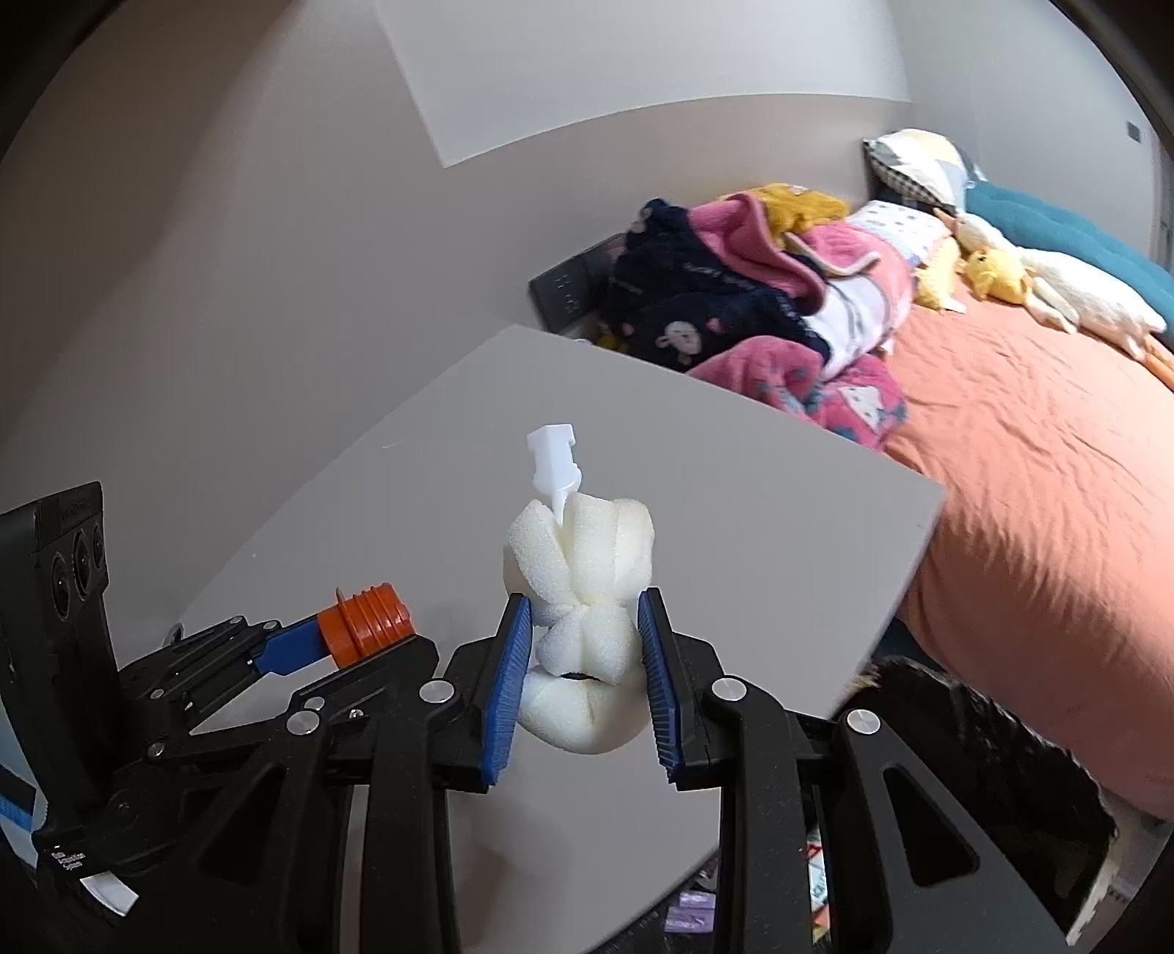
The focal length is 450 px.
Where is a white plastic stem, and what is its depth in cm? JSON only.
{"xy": [555, 463], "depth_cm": 15.8}
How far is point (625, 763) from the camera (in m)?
0.187
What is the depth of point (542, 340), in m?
0.474
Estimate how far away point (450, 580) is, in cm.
29.1
